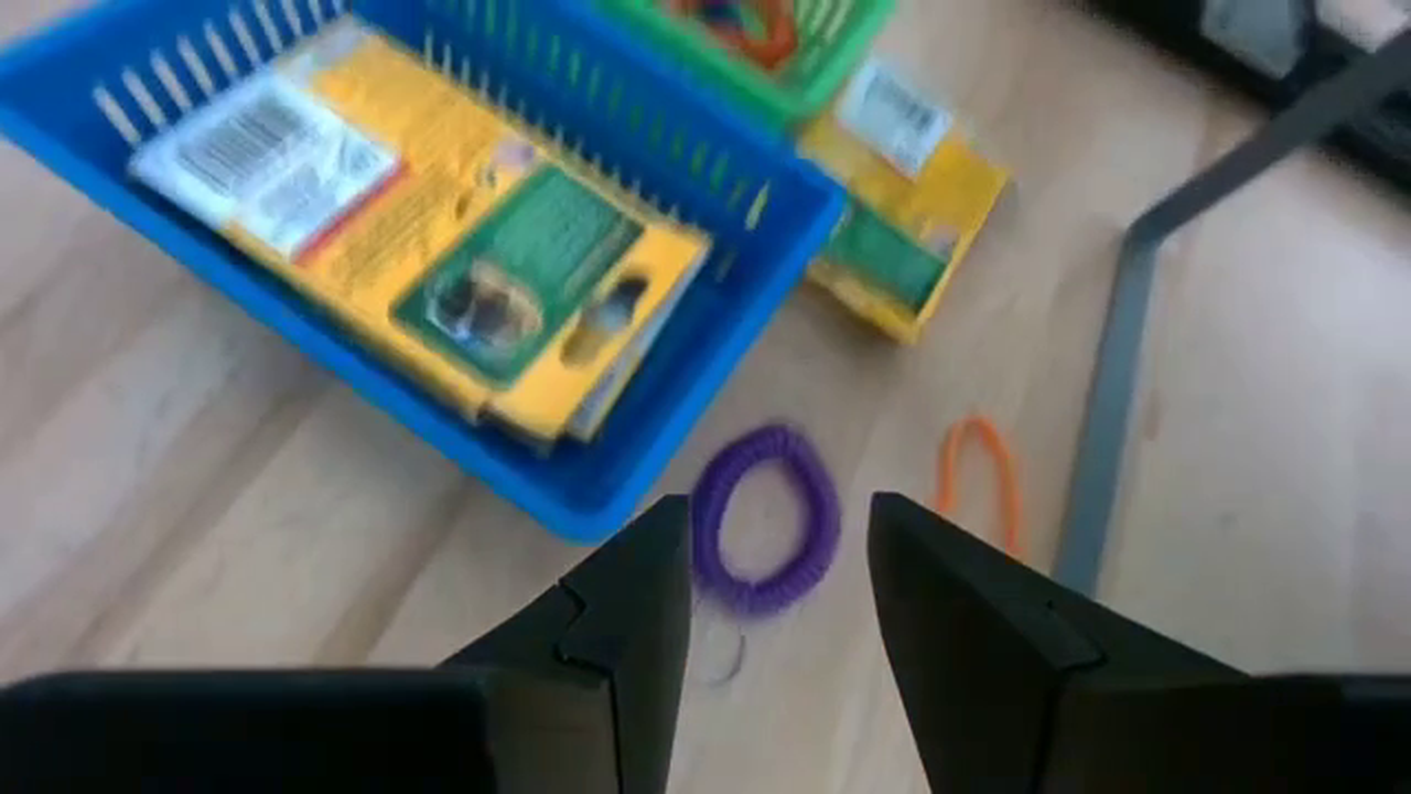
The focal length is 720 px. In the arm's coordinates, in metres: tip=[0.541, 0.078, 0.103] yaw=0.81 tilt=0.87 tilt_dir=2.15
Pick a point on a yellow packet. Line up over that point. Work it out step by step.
Yellow packet: at (905, 210)
Where the gripper would land: (658, 625)
Error right in the picture ~ 0.078 m
Error up in the picture ~ 0.142 m
Picture right, in the arm's axes = (cos(yaw), sin(yaw)) = (cos(0.81), sin(0.81)) = (0.689, 0.724)
Picture up, in the arm's axes = (-sin(yaw), cos(yaw)) = (-0.724, 0.689)
Move = error right * picture right + error up * picture up = 0.078 * (0.689, 0.724) + 0.142 * (-0.724, 0.689) = (-0.049, 0.154) m
Target = tip + move = (0.541, 0.078) + (-0.049, 0.154) = (0.492, 0.232) m
Length of the move = sqrt((-0.049)**2 + 0.154**2) = 0.162 m
Lined up already (within 0.02 m)? 0.162 >= 0.02, so no
